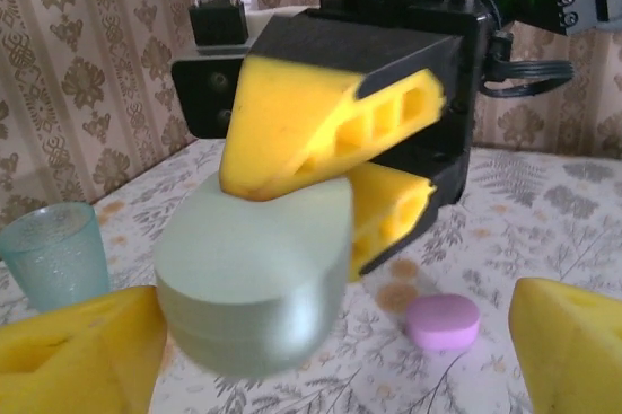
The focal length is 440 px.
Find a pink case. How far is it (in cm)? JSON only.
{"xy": [443, 320], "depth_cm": 34.1}
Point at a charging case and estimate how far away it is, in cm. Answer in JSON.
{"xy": [246, 291], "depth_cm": 7.9}
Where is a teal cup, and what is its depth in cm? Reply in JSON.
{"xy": [51, 250], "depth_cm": 35.3}
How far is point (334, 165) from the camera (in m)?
0.110
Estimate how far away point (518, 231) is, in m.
0.475
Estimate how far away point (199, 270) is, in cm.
8.3
